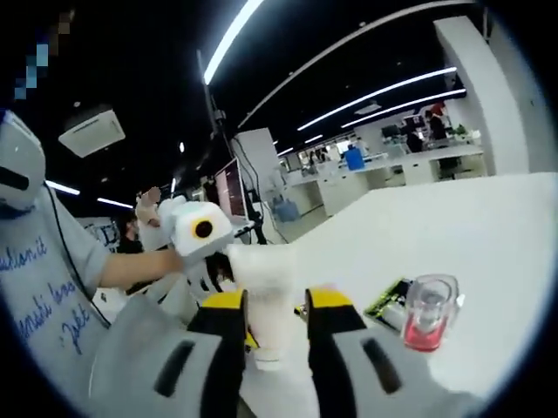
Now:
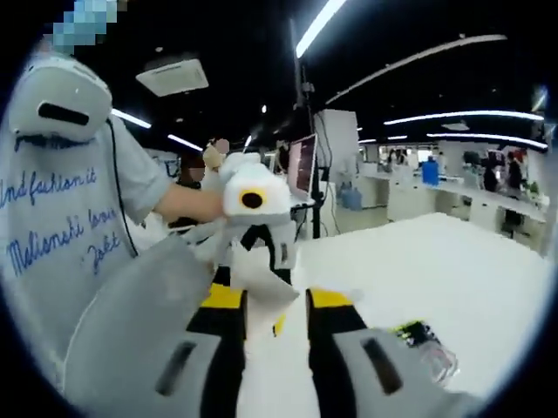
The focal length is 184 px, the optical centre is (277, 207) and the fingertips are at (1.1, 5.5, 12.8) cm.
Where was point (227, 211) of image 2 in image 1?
[183, 252]
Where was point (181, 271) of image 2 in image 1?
[157, 328]
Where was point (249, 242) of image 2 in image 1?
[211, 273]
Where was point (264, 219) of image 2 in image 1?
[219, 244]
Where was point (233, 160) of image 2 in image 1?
[166, 207]
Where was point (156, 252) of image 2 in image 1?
[127, 317]
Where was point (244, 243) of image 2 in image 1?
[210, 273]
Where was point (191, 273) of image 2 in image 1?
[167, 328]
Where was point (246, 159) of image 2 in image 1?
[177, 203]
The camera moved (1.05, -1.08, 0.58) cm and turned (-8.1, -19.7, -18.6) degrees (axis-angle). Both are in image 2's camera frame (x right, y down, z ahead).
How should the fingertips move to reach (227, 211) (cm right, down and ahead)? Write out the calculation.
Match in image 1: (183, 252)
Lens distortion: too large to triangulate
Depth by eye ~ 20.4 cm
Right of the camera = (x - centre x) * depth / focal length = (227 - 277) * 20.4 / 184 = -5.5 cm
Down from the camera = (y - centre y) * depth / focal length = (211 - 207) * 20.4 / 184 = 0.4 cm
Offset = (right, down, depth) - fingertips = (-5.5, 0.4, 20.4) - (1.1, 5.5, 12.8) = (-6.6, -5.1, 7.6) cm
If I closed now, would that point be between the fingertips? no
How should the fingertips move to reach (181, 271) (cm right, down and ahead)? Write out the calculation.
Match in image 1: (157, 328)
Lens distortion: too large to triangulate
Depth by eye ~ 28.8 cm
Right of the camera ~ -17.4 cm
Down from the camera ~ 11.6 cm
Offset = (right, down, depth) - fingertips = (-17.4, 11.6, 28.8) - (1.1, 5.5, 12.8) = (-18.5, 6.1, 16.0) cm
If I closed now, would that point be between the fingertips? no
